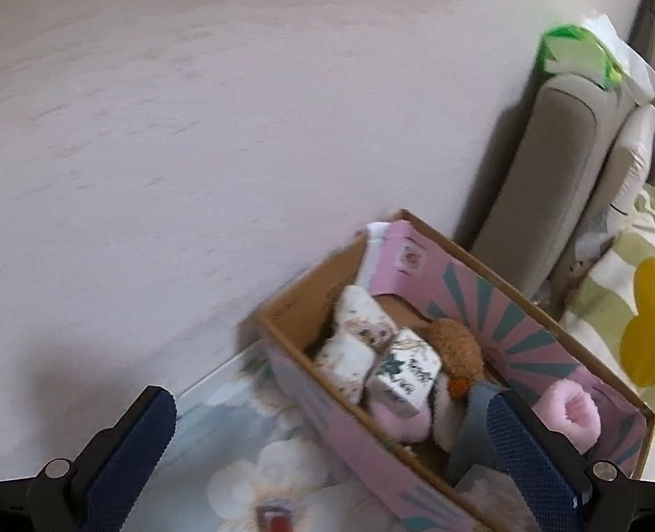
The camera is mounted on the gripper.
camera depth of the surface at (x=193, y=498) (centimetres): 27.4
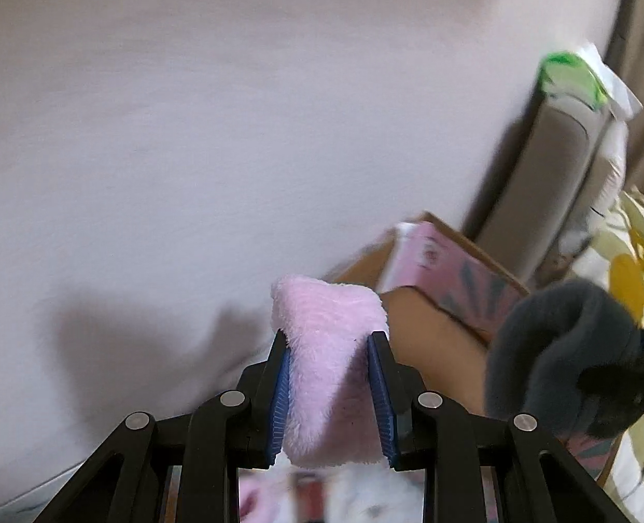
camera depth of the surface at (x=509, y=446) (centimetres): 5.7
